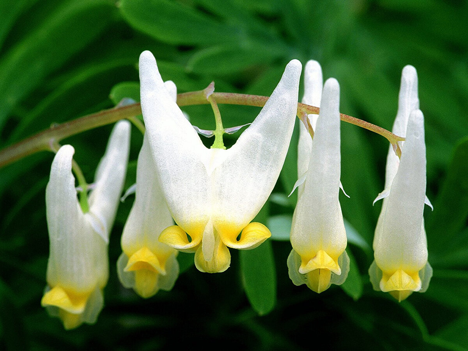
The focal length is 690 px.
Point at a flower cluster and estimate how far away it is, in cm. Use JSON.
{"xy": [232, 197], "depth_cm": 5.6}
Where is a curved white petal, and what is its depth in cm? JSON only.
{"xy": [174, 150], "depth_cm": 5.6}
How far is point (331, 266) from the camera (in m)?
0.057
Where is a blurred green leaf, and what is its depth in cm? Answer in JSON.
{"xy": [259, 271], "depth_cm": 6.6}
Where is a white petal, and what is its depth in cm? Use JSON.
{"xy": [322, 185], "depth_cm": 5.6}
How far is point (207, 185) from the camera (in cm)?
5.6
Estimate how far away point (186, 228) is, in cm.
5.6
